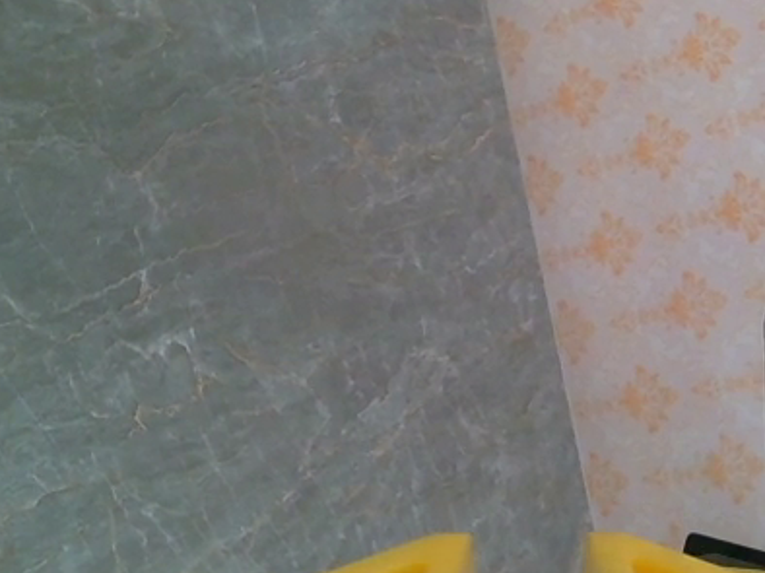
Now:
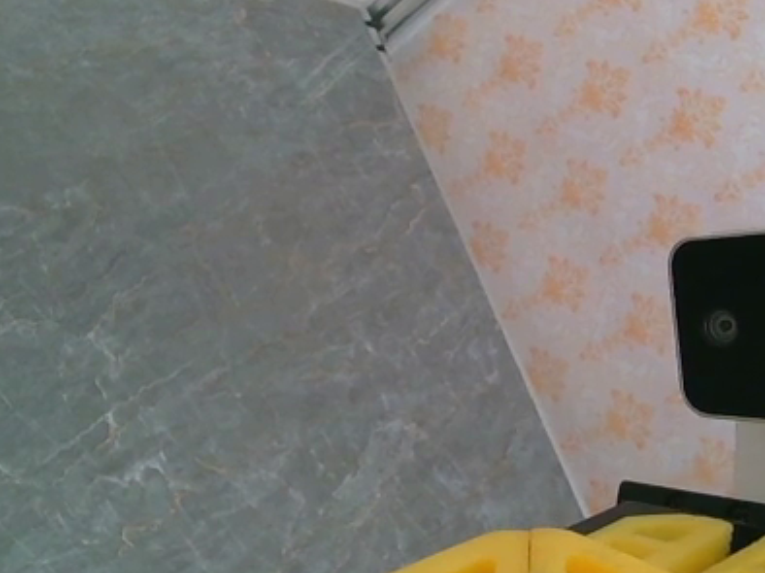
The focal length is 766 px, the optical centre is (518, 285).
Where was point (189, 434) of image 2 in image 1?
[224, 314]
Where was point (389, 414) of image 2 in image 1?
[425, 340]
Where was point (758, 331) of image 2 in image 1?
moved
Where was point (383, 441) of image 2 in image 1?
[415, 368]
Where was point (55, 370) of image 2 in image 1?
[92, 205]
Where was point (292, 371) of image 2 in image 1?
[339, 270]
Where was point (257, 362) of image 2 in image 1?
[305, 250]
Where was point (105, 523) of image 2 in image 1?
[119, 397]
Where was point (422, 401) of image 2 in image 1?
[458, 333]
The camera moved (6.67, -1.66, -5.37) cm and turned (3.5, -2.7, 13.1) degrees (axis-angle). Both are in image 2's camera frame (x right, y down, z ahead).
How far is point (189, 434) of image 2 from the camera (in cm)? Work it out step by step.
Same point in image 1: (224, 314)
Lens distortion: small
Without the rotation = (224, 314) rotated by (-3.5, 2.7, -13.1) degrees = (282, 421)
Disparity in x = 282 − 189 = 93 px
Pixels from centre = 282 − 518 = -236 px
Depth = (focal length × move right − pixels from centre × move ahead) / disparity = (766 × 6.67 − (-236) × (-5.37)) / 93 = (5109.22 − 1267.32) / 93 = 3841.9 / 93 = 41.3 cm
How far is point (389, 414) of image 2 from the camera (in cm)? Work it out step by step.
Same point in image 1: (425, 340)
Lens distortion: small
Without the rotation = (425, 340) rotated by (-3.5, 2.7, -13.1) degrees = (481, 402)
Disparity in x = 481 − 389 = 92 px
Pixels from centre = 481 − 518 = -37 px
Depth = (focal length × move right − pixels from centre × move ahead) / disparity = (766 × 6.67 − (-37) × (-5.37)) / 92 = (5109.22 − 198.69) / 92 = 4910.53 / 92 = 53.4 cm
